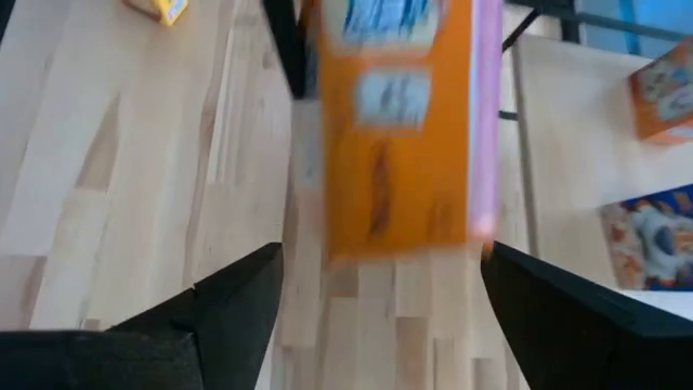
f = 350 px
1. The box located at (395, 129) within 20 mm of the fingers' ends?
no
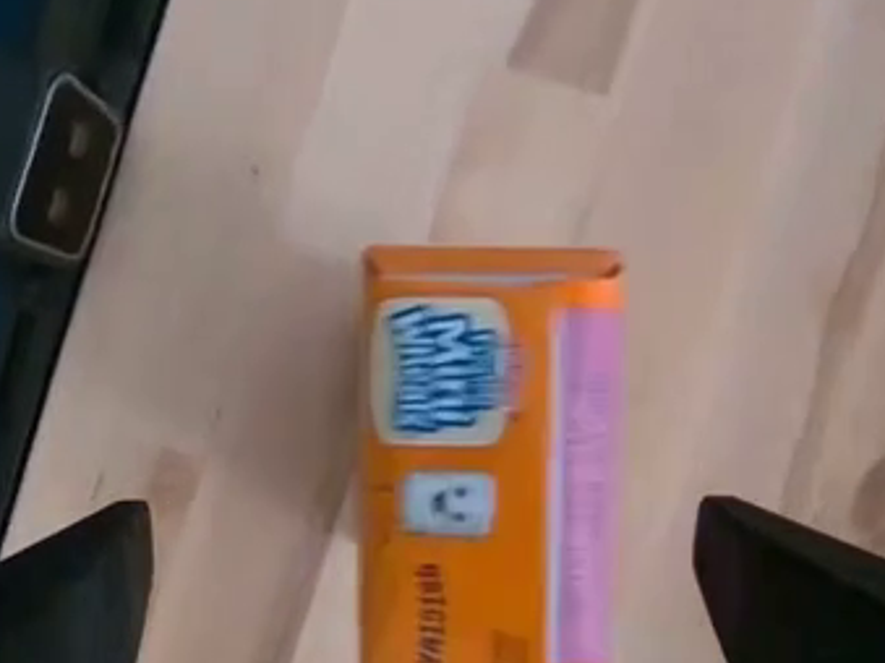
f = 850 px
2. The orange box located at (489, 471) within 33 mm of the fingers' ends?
yes
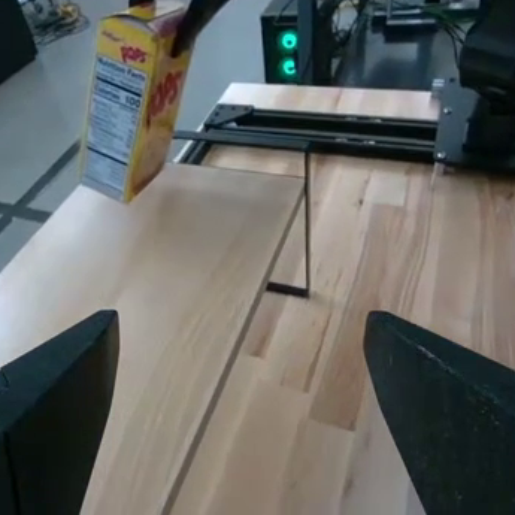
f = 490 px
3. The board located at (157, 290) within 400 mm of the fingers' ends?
yes
